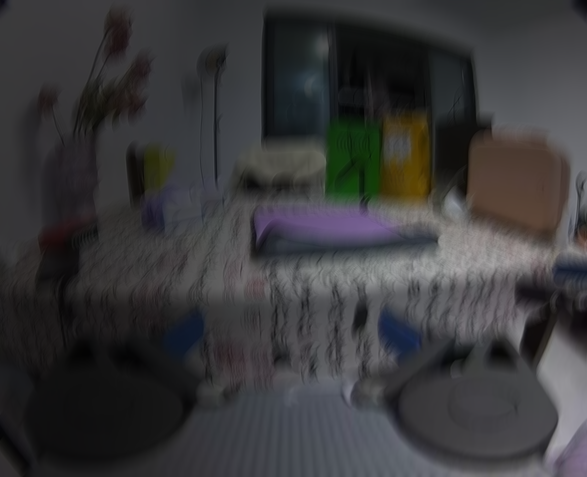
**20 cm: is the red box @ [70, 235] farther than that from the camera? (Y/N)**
Y

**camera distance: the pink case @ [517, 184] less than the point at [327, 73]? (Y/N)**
Y

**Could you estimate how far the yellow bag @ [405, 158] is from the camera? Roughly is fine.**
About 87 cm from the camera.

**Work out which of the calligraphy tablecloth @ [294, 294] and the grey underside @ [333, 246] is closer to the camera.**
The calligraphy tablecloth sits closer.

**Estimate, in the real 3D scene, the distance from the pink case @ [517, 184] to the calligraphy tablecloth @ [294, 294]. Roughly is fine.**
I get 62 cm.

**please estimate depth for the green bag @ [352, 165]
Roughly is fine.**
About 89 cm.

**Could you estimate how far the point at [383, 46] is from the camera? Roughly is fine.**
Roughly 272 cm.

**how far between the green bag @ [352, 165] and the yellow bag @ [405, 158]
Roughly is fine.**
Roughly 20 cm in a straight line.

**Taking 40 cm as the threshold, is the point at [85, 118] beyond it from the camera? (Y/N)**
Y

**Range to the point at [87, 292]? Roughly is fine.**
About 25 cm from the camera.

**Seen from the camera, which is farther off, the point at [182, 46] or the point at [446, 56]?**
The point at [446, 56], it's more distant.

